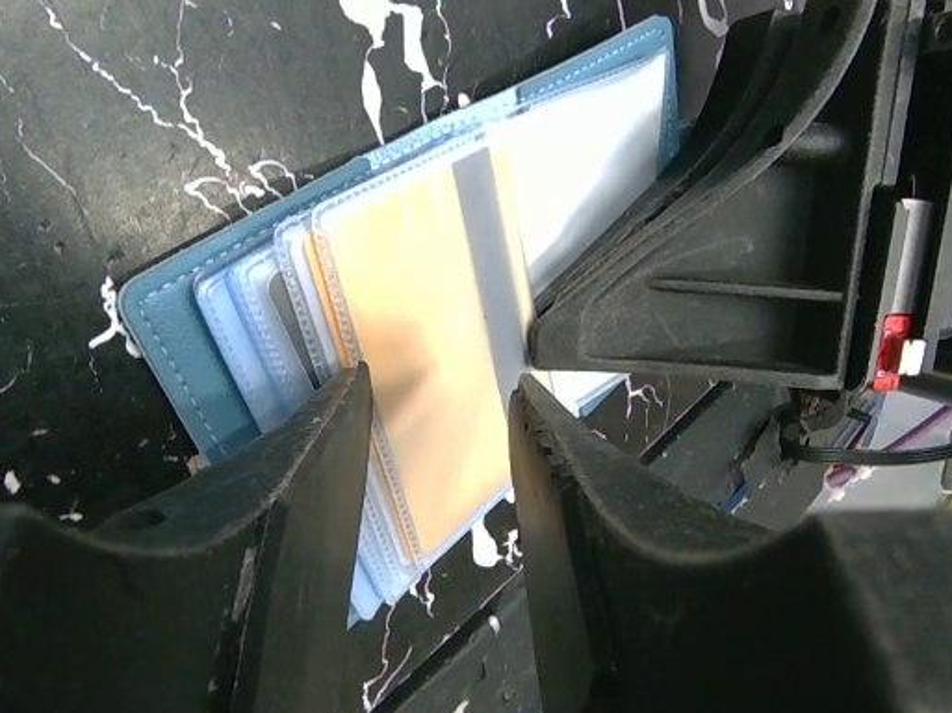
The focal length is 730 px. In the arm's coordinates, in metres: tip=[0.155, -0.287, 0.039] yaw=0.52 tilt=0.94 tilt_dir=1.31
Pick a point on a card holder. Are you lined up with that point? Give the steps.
Card holder: pixel (171, 322)
Where the gripper would land if it went straight down: (393, 373)
Offset right in the image ≈ -0.043 m
Offset up in the image ≈ 0.019 m
Image right, in the arm's axes = (cos(yaw), sin(yaw)) = (cos(0.52), sin(0.52)) = (0.868, 0.497)
Image up, in the arm's axes = (-sin(yaw), cos(yaw)) = (-0.497, 0.868)
Move = offset right × image right + offset up × image up = -0.043 × (0.868, 0.497) + 0.019 × (-0.497, 0.868) = (-0.047, -0.005) m
Target = tip + move = (0.155, -0.287) + (-0.047, -0.005) = (0.108, -0.292) m
Distance to move = √((-0.047)² + (-0.005)²) = 0.047 m
Lined up (within 0.02 m)? 0.047 ≥ 0.02, so no
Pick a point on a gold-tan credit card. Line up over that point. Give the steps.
Gold-tan credit card: pixel (422, 294)
Where the gripper would land if it went straight down: (393, 373)
Offset right in the image ≈ 0.009 m
Offset up in the image ≈ 0.017 m
Image right, in the arm's axes = (cos(yaw), sin(yaw)) = (cos(0.52), sin(0.52)) = (0.868, 0.497)
Image up, in the arm's axes = (-sin(yaw), cos(yaw)) = (-0.497, 0.868)
Move = offset right × image right + offset up × image up = 0.009 × (0.868, 0.497) + 0.017 × (-0.497, 0.868) = (-0.001, 0.019) m
Target = tip + move = (0.155, -0.287) + (-0.001, 0.019) = (0.154, -0.268) m
Distance to move = √((-0.001)² + 0.019²) = 0.019 m
Lined up already (within 0.02 m)? 0.019 < 0.02, so yes
